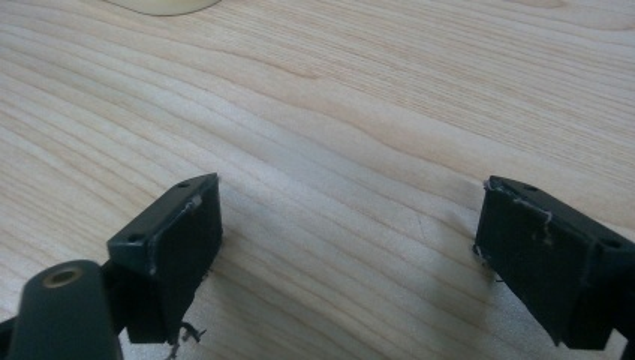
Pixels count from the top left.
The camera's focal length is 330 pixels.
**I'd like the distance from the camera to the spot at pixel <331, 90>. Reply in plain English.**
13.1 centimetres.

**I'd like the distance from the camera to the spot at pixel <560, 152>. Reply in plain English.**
11.8 centimetres.

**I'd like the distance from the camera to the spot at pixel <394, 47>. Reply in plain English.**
14.3 centimetres.

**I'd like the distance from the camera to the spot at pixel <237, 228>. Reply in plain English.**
10.4 centimetres.

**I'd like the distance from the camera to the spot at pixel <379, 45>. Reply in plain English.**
14.3 centimetres.

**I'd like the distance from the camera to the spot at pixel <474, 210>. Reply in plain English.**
10.8 centimetres.

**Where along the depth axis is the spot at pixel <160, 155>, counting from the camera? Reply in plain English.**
About 11.7 centimetres.

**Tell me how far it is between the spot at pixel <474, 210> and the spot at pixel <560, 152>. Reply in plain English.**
It's about 4.4 centimetres.

